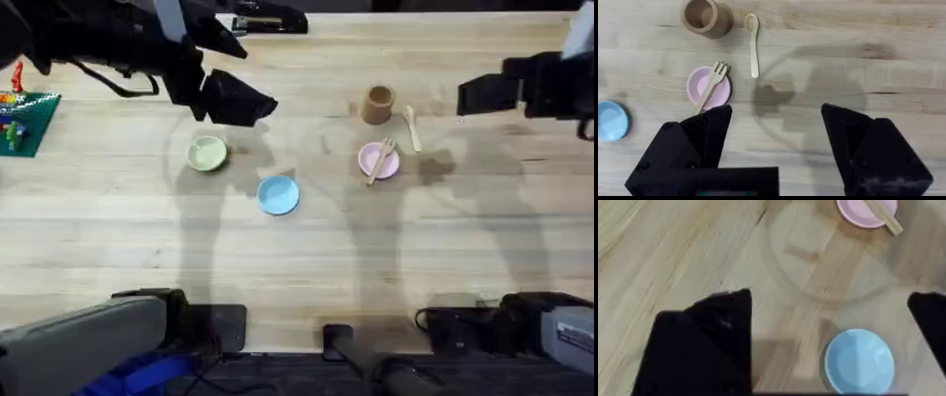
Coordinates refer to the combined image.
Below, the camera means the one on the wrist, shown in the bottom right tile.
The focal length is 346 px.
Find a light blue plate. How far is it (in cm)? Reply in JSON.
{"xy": [858, 362], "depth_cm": 39.6}
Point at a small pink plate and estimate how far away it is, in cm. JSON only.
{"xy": [857, 208], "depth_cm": 45.0}
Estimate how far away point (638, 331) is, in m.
0.393
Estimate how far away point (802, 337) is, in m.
0.403
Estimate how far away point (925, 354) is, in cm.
40.7
